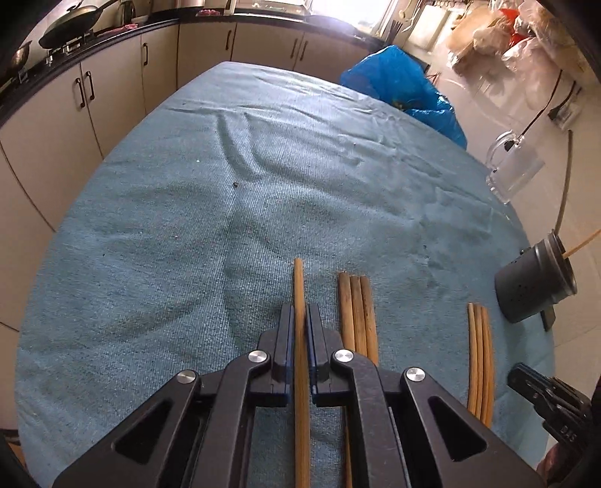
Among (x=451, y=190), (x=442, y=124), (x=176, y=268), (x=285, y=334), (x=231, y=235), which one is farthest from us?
(x=442, y=124)

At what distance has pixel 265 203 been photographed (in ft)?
0.535

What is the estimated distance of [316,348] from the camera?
0.275 feet

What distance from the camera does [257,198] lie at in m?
0.163

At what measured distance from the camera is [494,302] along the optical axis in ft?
0.613

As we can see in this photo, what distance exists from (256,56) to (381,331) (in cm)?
140.5

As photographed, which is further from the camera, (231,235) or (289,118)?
(289,118)

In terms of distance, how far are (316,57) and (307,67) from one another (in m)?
0.084

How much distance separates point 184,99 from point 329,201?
223mm

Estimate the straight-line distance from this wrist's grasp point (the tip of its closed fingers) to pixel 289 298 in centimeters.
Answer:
0.9

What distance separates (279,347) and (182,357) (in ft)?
0.186

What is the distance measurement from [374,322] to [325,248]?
0.196 ft

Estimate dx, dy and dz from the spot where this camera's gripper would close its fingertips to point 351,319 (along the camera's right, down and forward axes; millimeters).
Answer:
(32, 6, 2)

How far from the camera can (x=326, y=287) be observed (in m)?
0.143

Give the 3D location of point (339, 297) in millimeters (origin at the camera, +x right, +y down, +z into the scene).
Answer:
(26, 29, 141)

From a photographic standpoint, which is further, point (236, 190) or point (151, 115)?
point (151, 115)

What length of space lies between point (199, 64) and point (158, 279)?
147.6 cm

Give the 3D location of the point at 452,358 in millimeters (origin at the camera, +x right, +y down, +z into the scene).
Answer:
(123, 85, 140)

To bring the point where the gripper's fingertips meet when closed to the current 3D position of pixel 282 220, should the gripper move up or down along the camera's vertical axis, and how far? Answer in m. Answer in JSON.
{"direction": "up", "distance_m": 0.057}

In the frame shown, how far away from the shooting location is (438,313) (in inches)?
6.20

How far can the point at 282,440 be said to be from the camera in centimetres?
9.1

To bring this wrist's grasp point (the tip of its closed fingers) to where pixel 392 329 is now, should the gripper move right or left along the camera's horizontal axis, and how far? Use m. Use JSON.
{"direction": "right", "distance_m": 0.064}

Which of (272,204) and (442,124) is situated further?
(442,124)

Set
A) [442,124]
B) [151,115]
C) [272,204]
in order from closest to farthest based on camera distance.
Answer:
[272,204] < [151,115] < [442,124]

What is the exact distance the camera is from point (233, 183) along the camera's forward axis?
0.541ft

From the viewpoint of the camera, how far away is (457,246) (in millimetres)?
207

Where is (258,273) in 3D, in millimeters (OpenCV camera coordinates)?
(-24, 13, 135)
